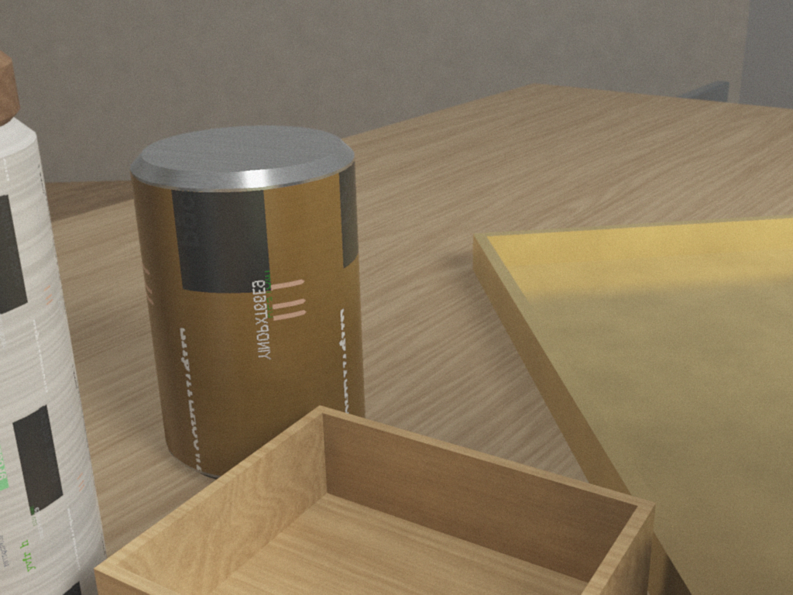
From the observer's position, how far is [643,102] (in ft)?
3.06

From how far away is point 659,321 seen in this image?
0.44 meters

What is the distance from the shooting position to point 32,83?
10.325 feet

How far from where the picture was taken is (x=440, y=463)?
0.939ft

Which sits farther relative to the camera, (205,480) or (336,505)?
(205,480)

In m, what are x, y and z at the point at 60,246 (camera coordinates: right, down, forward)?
(-0.200, -0.030, 0.568)

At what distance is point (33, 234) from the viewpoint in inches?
8.77

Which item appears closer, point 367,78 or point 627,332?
point 627,332

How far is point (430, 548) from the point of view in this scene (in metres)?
0.29

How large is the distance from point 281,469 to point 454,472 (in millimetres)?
53

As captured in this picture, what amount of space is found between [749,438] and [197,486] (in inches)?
7.73

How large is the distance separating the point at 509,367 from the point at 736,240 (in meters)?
0.19

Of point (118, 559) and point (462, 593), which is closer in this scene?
point (118, 559)

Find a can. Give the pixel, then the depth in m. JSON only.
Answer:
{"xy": [249, 285], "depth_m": 0.296}

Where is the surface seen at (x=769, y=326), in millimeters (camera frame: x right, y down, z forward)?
(169, 13, 431)

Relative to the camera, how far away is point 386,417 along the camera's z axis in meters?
0.37

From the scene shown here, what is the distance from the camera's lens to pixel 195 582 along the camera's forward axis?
265mm

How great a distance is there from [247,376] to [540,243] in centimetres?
24.2
